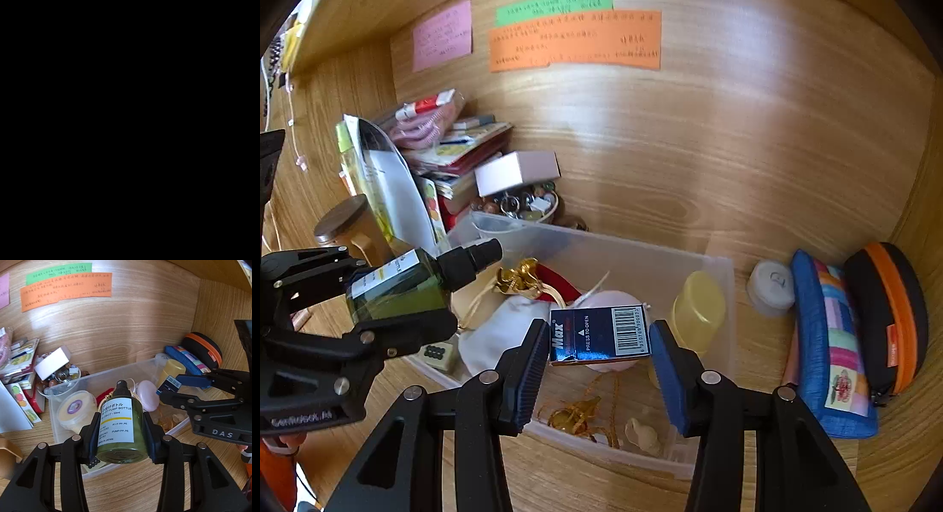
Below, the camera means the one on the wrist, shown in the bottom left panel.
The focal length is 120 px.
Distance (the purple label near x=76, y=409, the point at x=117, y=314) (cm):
23
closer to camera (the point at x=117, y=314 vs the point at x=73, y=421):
point at x=73, y=421
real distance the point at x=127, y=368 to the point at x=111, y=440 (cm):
18
